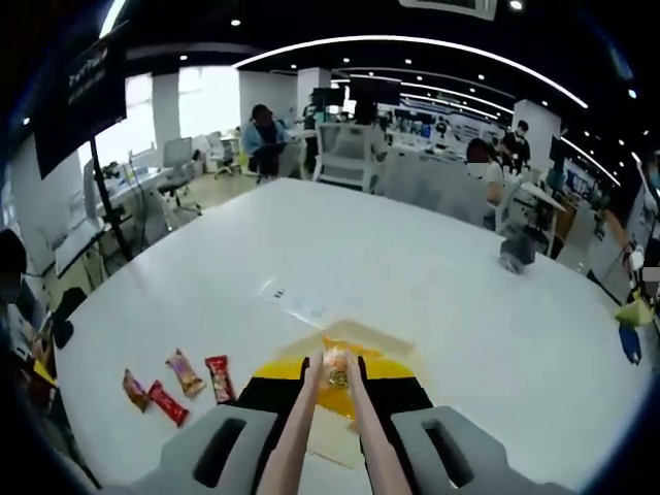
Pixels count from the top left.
- How far is the small orange sweet @ column 336, row 370 from me, looking through this camera (meters)? A rough figure will do. Leave out the unit.
= 0.13
- Hey, which is nearer the camera, the spot at column 284, row 85 or the spot at column 169, row 380?
= spot at column 169, row 380
- How far back from the lens is the bars @ column 186, row 373 (meters)? A rough figure will do. Leave out the unit.
= 0.23
- Distance of the small orange sweet @ column 336, row 370 relative to the spot at column 436, row 131 (meters)? A rough figure will do. Leave out the unit.
= 6.20
